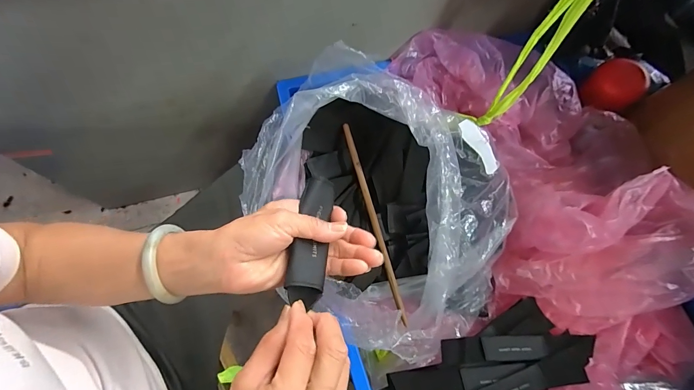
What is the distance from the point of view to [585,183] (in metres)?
0.63

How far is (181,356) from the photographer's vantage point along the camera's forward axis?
1.364 feet

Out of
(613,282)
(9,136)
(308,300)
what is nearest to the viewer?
(308,300)

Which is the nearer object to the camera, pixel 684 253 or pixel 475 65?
pixel 684 253

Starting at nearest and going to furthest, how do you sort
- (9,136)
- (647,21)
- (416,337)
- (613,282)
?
(416,337)
(613,282)
(9,136)
(647,21)

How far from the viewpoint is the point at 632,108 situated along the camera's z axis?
2.311 ft

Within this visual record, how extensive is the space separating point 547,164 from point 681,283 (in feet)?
0.91

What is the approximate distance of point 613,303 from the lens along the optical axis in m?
0.54

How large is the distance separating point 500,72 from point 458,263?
41.5 cm

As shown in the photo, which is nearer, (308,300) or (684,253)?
(308,300)

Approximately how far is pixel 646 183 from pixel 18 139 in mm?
1106

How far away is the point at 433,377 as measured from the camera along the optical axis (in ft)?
1.72

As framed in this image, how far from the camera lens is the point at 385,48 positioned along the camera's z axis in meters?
0.72

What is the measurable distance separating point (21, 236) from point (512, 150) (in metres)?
0.74

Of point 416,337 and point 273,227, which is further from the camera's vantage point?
point 416,337

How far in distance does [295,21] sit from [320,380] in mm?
556

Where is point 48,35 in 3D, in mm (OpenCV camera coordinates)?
(-421, -225, 465)

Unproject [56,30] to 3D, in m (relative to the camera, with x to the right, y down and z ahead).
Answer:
(-0.407, -0.231, 0.463)

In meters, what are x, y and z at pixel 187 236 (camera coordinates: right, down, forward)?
(-0.133, 0.035, 0.276)

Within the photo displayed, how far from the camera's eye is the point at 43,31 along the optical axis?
458 mm

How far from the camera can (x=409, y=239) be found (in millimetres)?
531

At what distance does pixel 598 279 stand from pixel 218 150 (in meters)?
0.87

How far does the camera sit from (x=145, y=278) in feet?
0.89
